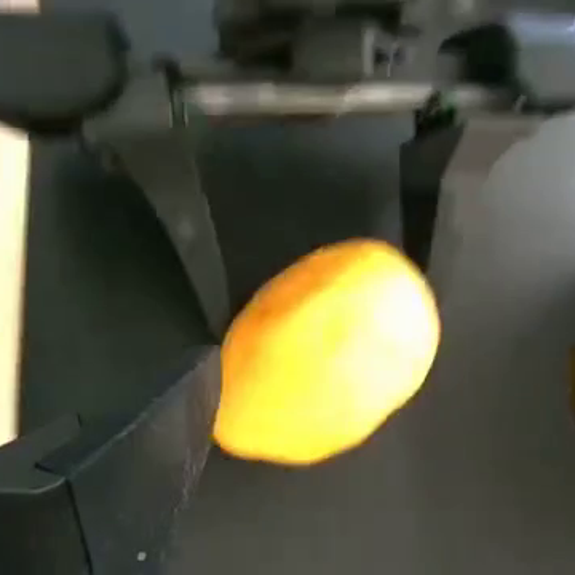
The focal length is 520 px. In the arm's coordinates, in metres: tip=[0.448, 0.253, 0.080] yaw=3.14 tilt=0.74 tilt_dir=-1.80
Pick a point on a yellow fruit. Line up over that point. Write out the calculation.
Yellow fruit: at (331, 344)
Spot straight below the gripper: (367, 405)
Gap right in the picture ≈ -0.011 m
Gap up in the picture ≈ 0.015 m
Picture right, in the arm's axes = (cos(yaw), sin(yaw)) = (cos(3.14), sin(3.14)) = (-1.000, 0.002)
Picture up, in the arm's axes = (-sin(yaw), cos(yaw)) = (-0.002, -1.000)
Move = gap right × picture right + gap up × picture up = -0.011 × (-1.000, 0.002) + 0.015 × (-0.002, -1.000) = (0.011, -0.015) m
Target = tip + move = (0.448, 0.253) + (0.011, -0.015) = (0.459, 0.238) m
Distance to move = √(0.011² + (-0.015)²) = 0.019 m
Already lined up (within 0.02 m)? 0.019 < 0.02, so yes
